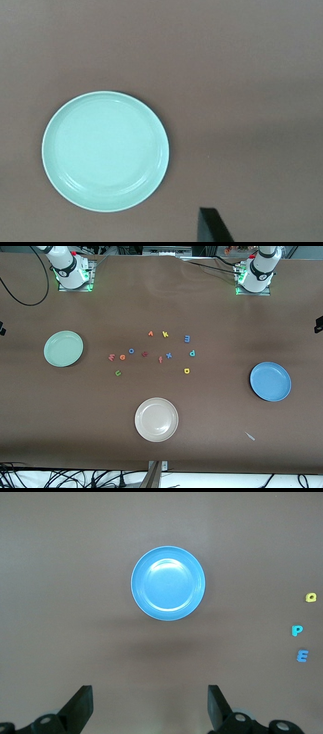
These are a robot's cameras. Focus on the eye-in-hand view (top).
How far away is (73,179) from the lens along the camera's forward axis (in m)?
0.583

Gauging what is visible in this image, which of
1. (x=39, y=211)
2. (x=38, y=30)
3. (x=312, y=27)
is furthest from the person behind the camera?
(x=39, y=211)

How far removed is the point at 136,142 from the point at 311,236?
0.336 meters

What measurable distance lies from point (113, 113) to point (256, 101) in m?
0.225

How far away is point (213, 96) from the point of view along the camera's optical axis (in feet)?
1.887

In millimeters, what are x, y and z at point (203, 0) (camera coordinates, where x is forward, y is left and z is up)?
(534, -63, 181)

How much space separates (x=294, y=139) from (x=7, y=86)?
465mm

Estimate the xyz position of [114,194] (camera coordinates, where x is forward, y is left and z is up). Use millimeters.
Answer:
(593, 77, -118)

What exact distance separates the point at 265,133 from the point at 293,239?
19.4cm

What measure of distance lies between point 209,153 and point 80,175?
0.693ft

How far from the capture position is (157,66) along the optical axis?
0.555 metres

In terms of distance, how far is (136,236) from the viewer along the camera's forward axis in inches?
24.70

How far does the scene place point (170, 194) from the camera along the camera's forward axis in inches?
24.09

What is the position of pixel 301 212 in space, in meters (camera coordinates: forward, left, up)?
(0.638, -0.227, -0.149)

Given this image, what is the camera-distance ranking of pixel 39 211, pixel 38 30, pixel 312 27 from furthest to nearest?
pixel 39 211 → pixel 312 27 → pixel 38 30

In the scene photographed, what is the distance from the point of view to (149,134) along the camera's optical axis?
0.572 metres

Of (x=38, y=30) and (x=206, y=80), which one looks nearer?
(x=38, y=30)

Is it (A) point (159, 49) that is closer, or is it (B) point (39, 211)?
(A) point (159, 49)

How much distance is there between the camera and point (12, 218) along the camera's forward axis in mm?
600

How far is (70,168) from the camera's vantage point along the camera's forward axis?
22.73 inches

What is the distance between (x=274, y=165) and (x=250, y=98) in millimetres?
119

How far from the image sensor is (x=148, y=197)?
1.910 ft
